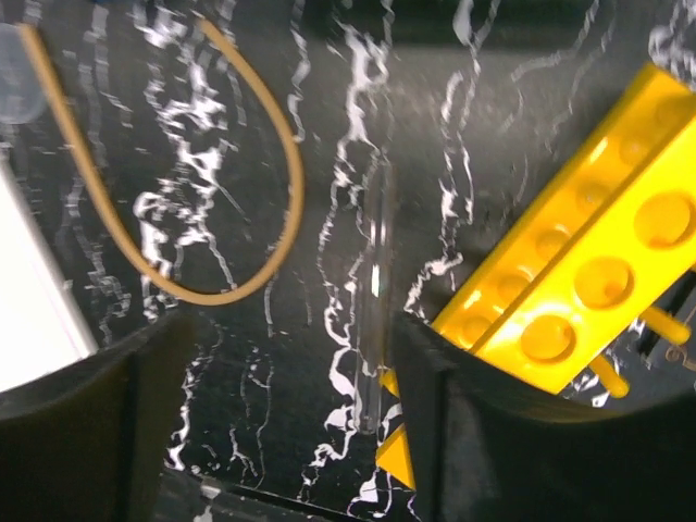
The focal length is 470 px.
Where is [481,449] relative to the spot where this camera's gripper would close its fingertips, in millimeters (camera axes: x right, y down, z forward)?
(39, 10, -75)

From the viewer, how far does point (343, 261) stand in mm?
303

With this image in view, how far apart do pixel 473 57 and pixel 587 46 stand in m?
0.06

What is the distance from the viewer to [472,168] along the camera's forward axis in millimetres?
280

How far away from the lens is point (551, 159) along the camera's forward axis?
0.27 meters

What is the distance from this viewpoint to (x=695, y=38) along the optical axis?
0.25 meters

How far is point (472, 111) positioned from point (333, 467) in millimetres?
257

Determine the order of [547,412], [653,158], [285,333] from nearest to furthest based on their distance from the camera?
[547,412]
[653,158]
[285,333]

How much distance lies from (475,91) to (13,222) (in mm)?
323

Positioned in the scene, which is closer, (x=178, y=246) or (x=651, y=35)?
(x=651, y=35)

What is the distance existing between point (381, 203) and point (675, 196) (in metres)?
0.15

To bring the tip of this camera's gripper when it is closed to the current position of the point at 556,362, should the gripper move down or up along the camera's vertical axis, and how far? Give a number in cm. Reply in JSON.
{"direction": "down", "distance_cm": 2.4}

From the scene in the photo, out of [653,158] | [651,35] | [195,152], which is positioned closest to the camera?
[653,158]

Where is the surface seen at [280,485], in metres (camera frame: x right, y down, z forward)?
(-0.052, 0.170, 0.350)

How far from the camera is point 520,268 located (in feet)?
0.90

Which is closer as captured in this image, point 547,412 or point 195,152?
point 547,412

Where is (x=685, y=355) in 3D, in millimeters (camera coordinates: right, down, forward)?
(192, 54, 281)

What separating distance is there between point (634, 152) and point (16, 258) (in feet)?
1.31

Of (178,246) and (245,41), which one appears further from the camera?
(178,246)

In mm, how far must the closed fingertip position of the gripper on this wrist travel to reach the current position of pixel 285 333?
177

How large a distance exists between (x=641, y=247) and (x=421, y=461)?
13.6cm

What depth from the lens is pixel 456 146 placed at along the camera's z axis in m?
0.28

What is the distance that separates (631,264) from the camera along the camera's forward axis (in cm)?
19.3

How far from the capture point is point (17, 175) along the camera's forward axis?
321 millimetres

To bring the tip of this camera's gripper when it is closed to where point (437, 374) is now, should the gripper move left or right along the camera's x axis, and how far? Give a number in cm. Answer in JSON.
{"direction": "right", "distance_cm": 3.7}

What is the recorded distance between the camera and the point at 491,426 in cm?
6.9

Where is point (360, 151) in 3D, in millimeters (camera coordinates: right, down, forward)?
(7, -66, 286)
